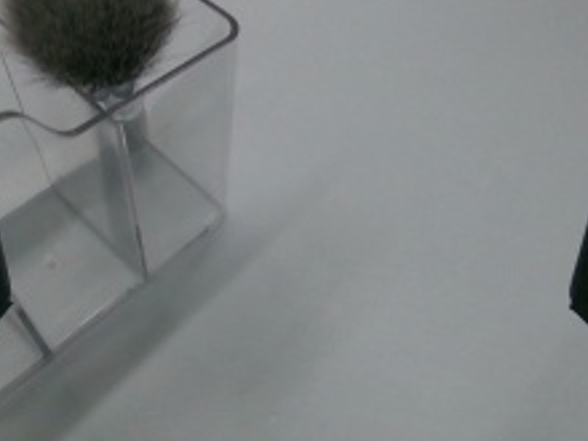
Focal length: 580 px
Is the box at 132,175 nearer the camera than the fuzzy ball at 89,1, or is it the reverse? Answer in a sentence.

Checking the box at 132,175 against the fuzzy ball at 89,1, the one with less depth is the fuzzy ball.

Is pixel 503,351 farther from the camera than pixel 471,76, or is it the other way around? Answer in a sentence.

Of pixel 503,351 and pixel 471,76, the one farther from the camera is pixel 471,76.

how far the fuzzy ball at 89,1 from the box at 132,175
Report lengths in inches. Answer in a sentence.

The distance of the fuzzy ball at 89,1 from the box at 132,175 is about 2.7 inches.

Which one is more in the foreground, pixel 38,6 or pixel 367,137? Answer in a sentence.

Pixel 38,6 and pixel 367,137 differ in depth, and the closer of them is pixel 38,6.

